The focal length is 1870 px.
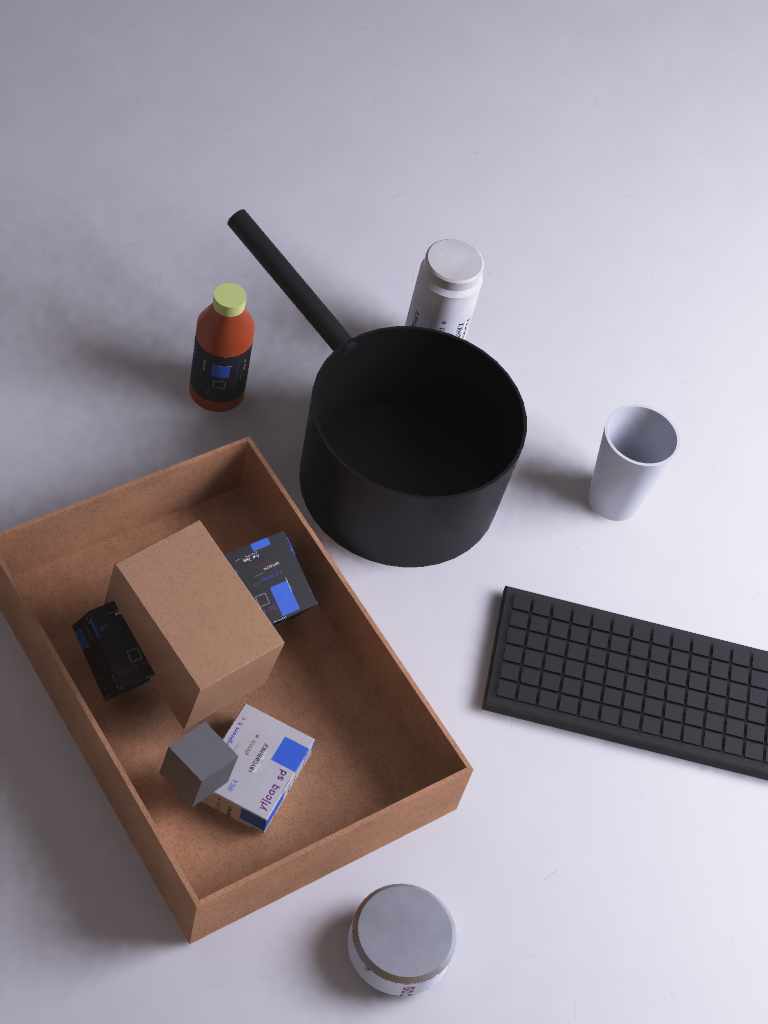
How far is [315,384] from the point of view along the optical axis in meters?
1.702

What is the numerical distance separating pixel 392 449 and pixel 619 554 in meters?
0.241

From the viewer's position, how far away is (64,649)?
1631 millimetres

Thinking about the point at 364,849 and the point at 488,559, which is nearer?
the point at 364,849

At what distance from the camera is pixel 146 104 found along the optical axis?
2038mm

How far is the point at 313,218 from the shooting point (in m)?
1.980

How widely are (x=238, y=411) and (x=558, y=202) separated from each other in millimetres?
475

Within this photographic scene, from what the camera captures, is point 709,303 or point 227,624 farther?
point 709,303

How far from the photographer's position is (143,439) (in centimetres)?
177.9

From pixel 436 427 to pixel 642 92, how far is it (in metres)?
0.587

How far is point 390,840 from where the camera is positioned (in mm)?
1574

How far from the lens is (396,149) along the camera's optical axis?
81.11 inches

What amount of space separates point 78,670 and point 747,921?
61.3cm

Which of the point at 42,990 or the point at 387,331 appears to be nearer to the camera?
the point at 42,990

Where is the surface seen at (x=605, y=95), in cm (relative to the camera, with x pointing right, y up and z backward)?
(25.7, 48.3, -216.7)

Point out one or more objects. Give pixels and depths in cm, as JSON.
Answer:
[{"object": "pot", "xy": [399, 431], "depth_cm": 182.9}, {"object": "cup", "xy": [639, 444], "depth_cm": 179.7}]

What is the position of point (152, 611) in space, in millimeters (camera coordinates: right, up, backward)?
(-187, -80, -1508)

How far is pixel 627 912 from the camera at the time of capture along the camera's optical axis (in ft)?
5.173
